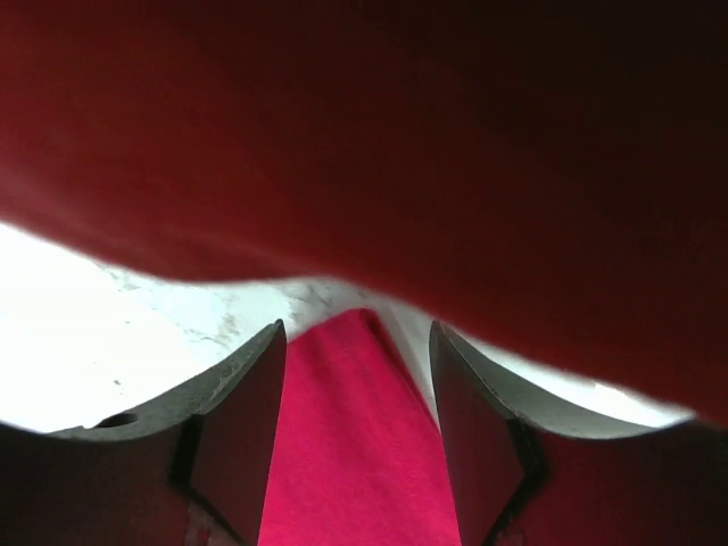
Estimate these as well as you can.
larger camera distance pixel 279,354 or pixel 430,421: pixel 430,421
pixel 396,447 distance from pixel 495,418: 9.9 cm
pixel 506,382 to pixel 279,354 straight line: 7.2 cm
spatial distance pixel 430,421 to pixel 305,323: 5.8 cm
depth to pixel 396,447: 16.7 cm
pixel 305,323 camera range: 16.3 cm
